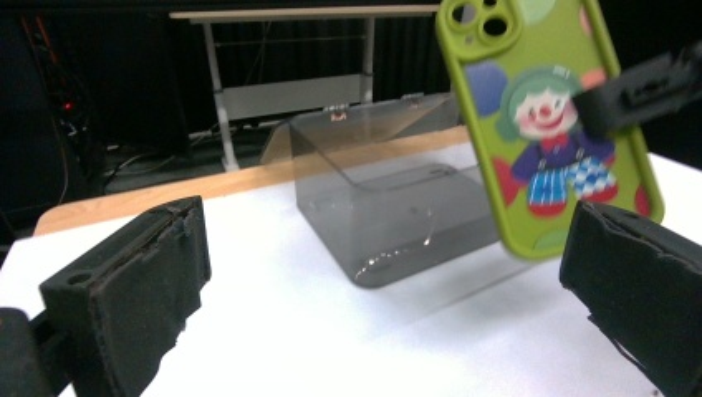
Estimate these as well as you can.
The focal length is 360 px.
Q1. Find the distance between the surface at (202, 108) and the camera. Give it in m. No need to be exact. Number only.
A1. 1.7

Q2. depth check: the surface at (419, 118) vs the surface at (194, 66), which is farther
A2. surface at (194, 66)

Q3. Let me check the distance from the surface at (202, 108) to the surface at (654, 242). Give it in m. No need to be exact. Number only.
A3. 1.8

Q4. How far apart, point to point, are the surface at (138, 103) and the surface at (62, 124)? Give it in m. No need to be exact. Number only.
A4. 0.3

